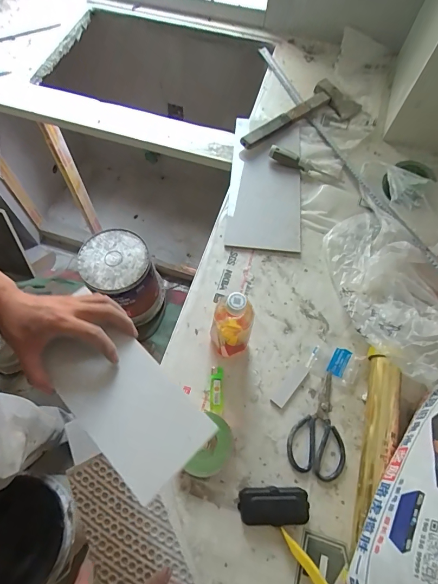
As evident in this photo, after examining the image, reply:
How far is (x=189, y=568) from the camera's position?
20.40 inches

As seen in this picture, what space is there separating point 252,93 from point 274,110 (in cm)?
30.0

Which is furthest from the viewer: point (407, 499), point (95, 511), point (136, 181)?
point (136, 181)

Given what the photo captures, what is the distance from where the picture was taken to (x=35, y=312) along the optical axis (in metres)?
0.47

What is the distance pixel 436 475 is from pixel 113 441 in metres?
0.40

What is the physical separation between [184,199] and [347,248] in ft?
4.31

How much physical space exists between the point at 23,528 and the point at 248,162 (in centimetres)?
119.7

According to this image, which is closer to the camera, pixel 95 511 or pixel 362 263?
pixel 95 511

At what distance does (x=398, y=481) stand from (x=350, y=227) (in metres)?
0.52

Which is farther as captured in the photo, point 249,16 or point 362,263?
point 249,16

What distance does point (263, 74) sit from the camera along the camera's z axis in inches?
43.58

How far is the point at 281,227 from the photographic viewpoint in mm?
826

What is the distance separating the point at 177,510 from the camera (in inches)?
22.27

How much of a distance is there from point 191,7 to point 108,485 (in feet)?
4.27

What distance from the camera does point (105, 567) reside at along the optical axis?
51.2 centimetres

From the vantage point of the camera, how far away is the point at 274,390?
2.136 ft

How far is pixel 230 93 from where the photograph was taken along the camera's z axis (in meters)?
1.27

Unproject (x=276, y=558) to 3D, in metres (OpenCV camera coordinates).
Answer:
(0.087, 0.408, 0.547)

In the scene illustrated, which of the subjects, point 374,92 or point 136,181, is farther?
point 136,181

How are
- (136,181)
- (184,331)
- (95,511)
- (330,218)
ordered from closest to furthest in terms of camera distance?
(95,511) → (184,331) → (330,218) → (136,181)

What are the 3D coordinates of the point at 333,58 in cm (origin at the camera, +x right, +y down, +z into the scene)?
(35.6, -73.1, 109.9)

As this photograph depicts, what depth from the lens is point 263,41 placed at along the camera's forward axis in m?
1.10

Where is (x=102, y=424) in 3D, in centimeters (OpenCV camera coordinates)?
(-15.3, 17.5, 46.0)
